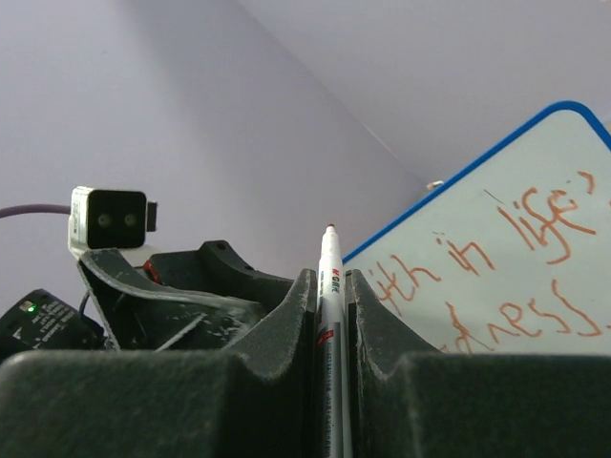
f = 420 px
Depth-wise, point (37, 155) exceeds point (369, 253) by 33.9 cm.
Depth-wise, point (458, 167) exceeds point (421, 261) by 52.8 cm.
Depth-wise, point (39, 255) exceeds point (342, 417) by 62.0 cm.
